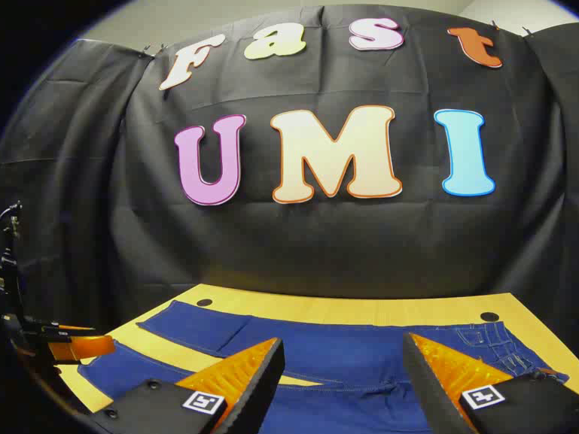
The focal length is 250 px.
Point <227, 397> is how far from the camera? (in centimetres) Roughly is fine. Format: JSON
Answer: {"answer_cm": 7}
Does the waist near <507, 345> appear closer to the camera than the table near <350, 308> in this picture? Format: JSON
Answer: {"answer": true}
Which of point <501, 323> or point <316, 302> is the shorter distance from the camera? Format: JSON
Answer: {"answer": "point <501, 323>"}
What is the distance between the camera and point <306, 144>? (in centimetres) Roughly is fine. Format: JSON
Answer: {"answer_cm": 64}
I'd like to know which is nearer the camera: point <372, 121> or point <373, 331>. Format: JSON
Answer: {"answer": "point <373, 331>"}
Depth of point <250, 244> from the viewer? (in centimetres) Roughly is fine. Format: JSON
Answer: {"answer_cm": 74}
